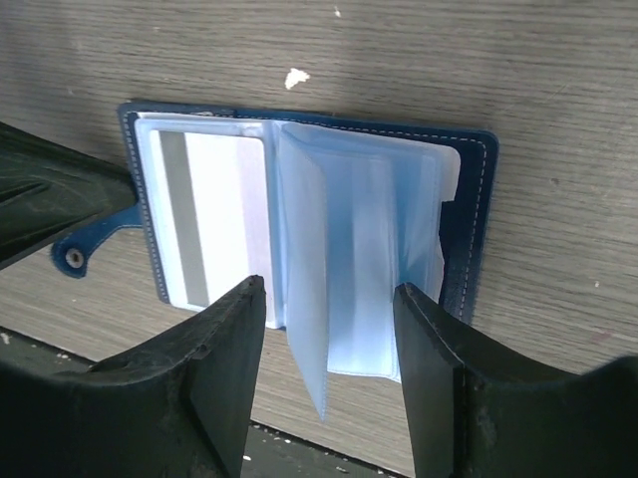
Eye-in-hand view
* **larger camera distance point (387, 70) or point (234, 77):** point (234, 77)
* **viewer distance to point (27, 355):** 322mm
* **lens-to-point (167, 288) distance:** 218mm
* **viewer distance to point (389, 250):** 144mm
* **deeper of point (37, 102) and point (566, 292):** point (37, 102)
